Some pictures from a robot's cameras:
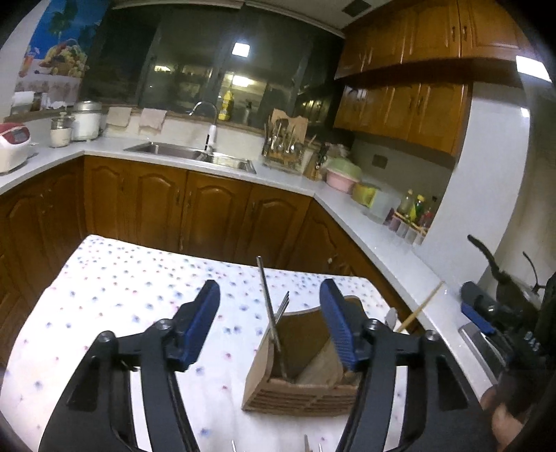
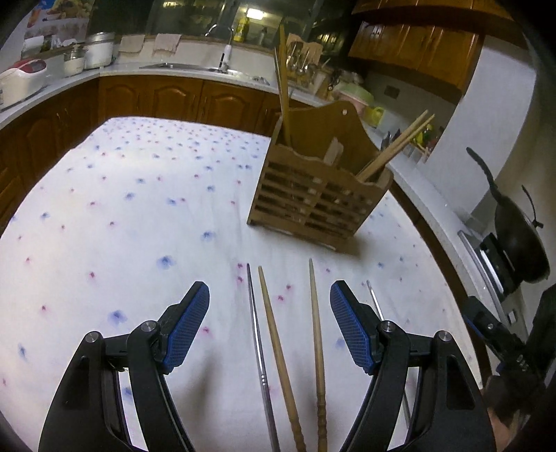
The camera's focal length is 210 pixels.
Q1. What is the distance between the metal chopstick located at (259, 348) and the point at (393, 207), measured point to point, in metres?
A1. approximately 0.459 metres

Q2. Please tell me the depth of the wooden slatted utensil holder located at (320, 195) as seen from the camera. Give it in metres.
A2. approximately 0.237 metres

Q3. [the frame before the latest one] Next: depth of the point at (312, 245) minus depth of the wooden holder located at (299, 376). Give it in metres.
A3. approximately 0.880 metres

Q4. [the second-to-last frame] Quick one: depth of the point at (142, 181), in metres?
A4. approximately 1.004 metres

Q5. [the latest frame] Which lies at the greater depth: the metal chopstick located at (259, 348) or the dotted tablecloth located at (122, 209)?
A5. the dotted tablecloth

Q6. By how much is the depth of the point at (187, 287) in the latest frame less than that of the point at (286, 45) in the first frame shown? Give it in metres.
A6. 1.127 metres

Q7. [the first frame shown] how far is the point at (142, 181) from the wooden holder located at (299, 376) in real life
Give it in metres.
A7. approximately 1.147 metres

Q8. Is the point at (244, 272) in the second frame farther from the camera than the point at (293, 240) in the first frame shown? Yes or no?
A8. no

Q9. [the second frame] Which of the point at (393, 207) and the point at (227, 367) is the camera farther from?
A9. the point at (393, 207)

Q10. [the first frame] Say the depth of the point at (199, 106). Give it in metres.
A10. approximately 1.337 metres

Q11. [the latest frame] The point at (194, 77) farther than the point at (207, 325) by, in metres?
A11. approximately 0.710 metres

